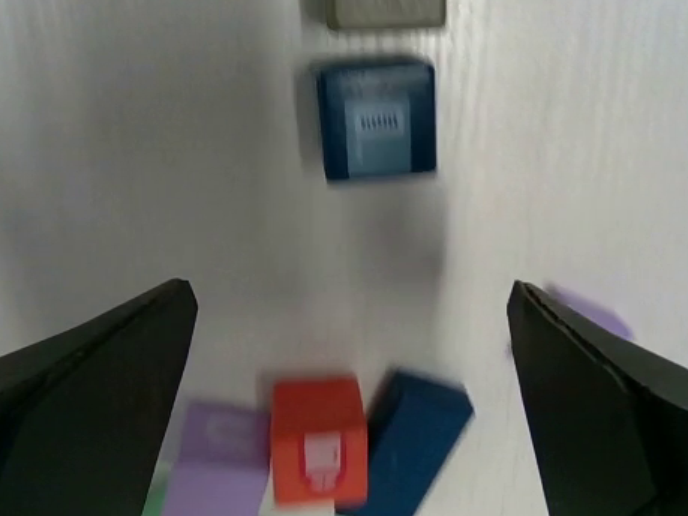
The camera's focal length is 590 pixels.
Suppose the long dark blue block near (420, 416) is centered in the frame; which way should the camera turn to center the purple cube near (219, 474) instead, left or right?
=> Left
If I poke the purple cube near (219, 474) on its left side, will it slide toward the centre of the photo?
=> Yes
